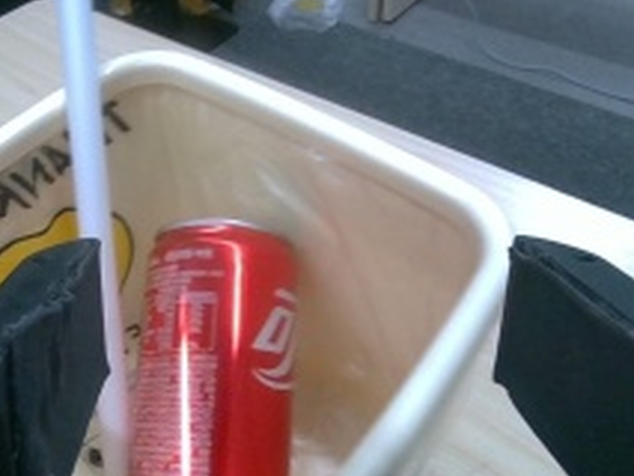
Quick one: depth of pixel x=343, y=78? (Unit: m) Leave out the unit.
1.567
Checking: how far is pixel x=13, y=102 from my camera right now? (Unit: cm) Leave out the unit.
45.8
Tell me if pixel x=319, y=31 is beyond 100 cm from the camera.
Yes.
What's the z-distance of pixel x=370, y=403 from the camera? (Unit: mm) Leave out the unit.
268
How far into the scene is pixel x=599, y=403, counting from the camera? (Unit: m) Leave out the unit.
0.081
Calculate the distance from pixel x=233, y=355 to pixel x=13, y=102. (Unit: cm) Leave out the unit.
35.2
